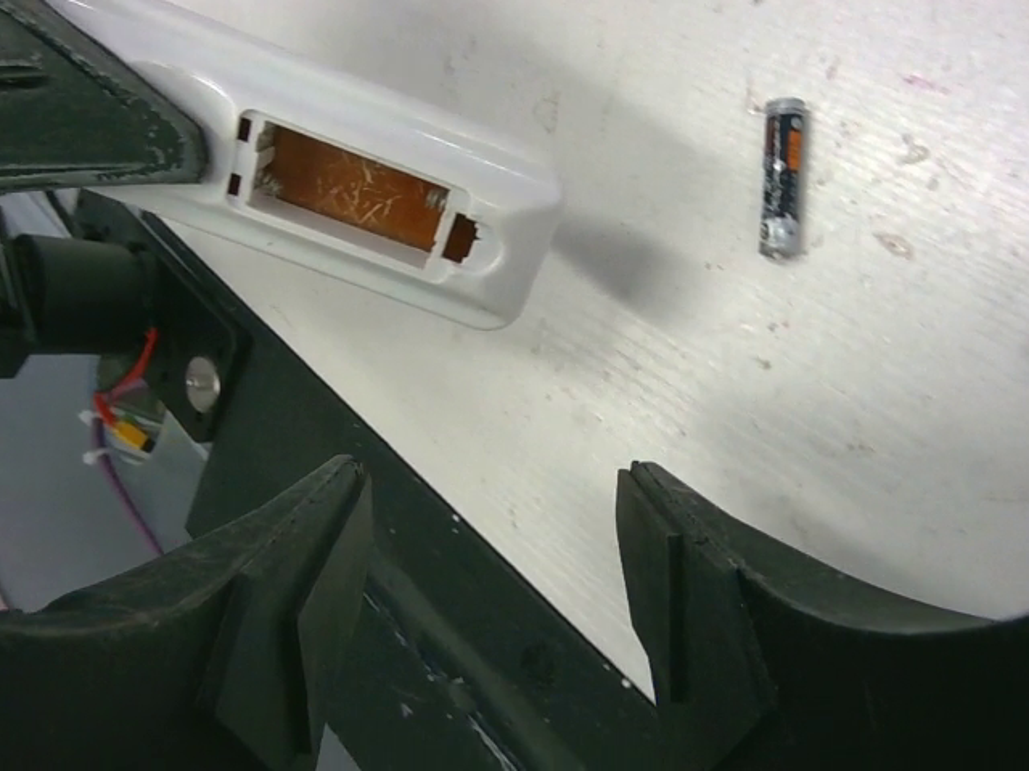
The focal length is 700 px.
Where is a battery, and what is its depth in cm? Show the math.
Pixel: (783, 153)
Opposite edges: (779, 259), (786, 99)
Size in pixels = √((786 - 779)² + (259 - 99)²) = 160 px
Physical size ≈ 4.4 cm
Distance from the camera = focal length · physical size / size in pixels = 700 · 4.4 / 160 = 19.3 cm
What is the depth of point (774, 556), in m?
0.090
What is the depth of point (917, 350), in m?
0.179
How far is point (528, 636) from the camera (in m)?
0.256
